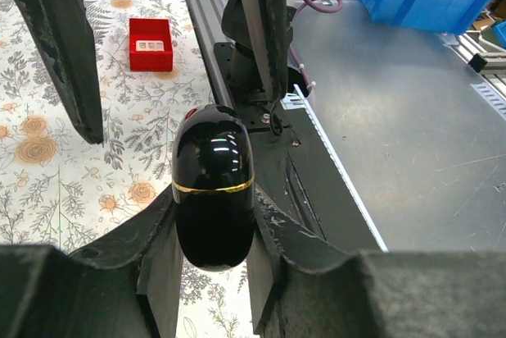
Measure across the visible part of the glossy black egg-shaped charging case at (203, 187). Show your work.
Physical span ≈ 2.2 cm
Edges: (173, 188), (254, 187)
Span in pixels = √((254 - 173)² + (188 - 187)²) = 81 px
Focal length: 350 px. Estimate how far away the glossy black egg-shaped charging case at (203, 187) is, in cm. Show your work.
Depth = focal length · physical span / span in pixels = 350 · 2.2 / 81 = 9.5 cm
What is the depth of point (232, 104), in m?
0.511
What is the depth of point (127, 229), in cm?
8.7
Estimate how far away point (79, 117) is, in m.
0.108
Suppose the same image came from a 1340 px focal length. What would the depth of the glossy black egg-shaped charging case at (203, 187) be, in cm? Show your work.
Depth = focal length · physical span / span in pixels = 1340 · 2.2 / 81 = 36.4 cm
